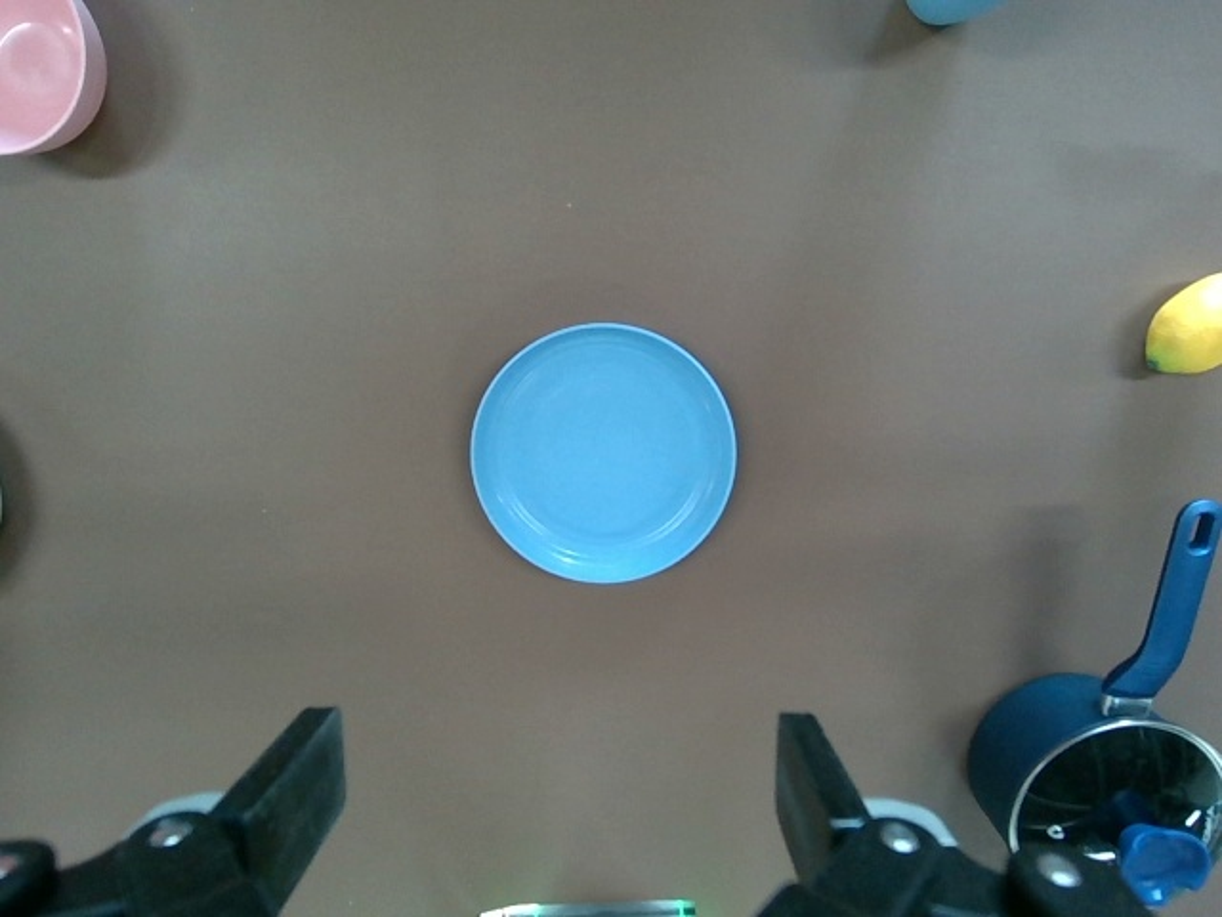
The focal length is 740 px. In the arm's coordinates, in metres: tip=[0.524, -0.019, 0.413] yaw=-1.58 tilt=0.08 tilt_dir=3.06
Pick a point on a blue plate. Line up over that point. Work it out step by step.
Blue plate: at (604, 453)
Spot straight below the gripper: (599, 435)
Error right in the picture ~ 0.003 m
Error up in the picture ~ -0.014 m
Picture right, in the arm's axes = (cos(yaw), sin(yaw)) = (cos(-1.58), sin(-1.58)) = (-0.009, -1.000)
Picture up, in the arm's axes = (-sin(yaw), cos(yaw)) = (1.000, -0.009)
Move = error right * picture right + error up * picture up = 0.003 * (-0.009, -1.000) + (-0.014) * (1.000, -0.009) = (-0.014, -0.003) m
Goal = tip + move = (0.524, -0.019) + (-0.014, -0.003) = (0.510, -0.022) m
Length of the move = sqrt((-0.014)**2 + (-0.003)**2) = 0.014 m
Lined up to begin with (within 0.02 m)? 0.014 < 0.02, so yes
